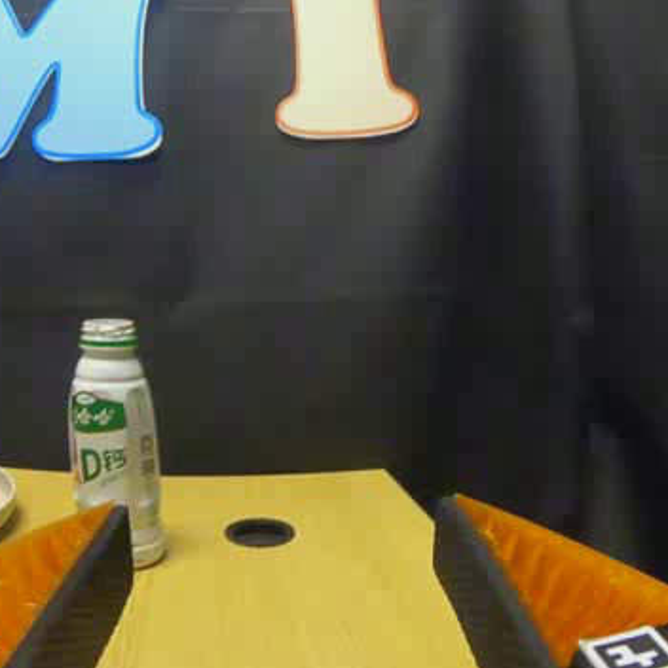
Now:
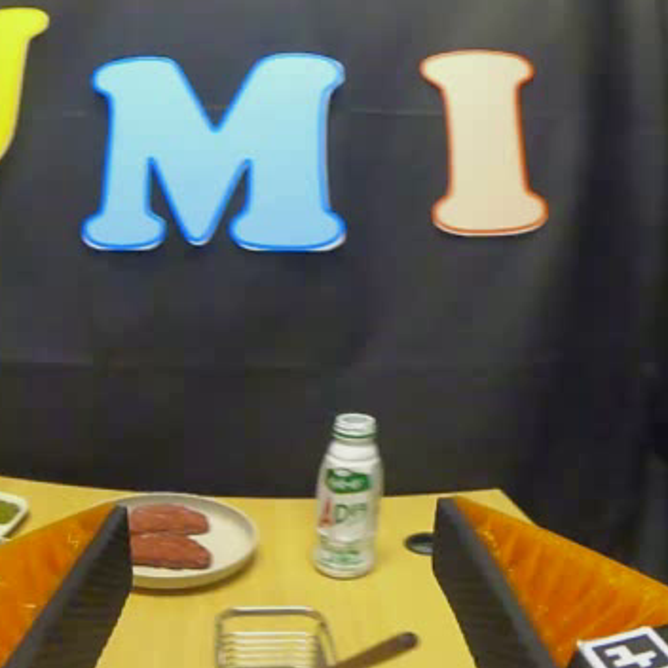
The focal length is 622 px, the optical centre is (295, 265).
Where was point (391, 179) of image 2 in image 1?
[228, 80]
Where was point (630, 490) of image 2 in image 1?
[575, 472]
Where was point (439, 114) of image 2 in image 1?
[284, 11]
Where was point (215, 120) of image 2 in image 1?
[26, 26]
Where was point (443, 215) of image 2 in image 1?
[286, 115]
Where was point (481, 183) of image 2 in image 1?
[332, 78]
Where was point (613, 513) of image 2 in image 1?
[558, 499]
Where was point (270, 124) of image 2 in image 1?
[84, 25]
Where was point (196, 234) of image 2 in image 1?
out of view
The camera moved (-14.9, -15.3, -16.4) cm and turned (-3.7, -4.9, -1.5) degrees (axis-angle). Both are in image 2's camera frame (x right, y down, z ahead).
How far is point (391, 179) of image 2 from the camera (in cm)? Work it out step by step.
Same point in image 1: (228, 80)
Lens distortion: too large to triangulate
Estimated depth: about 83.5 cm
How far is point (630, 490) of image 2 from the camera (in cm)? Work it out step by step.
Same point in image 1: (575, 472)
Lens distortion: too large to triangulate
Estimated depth: about 82.5 cm
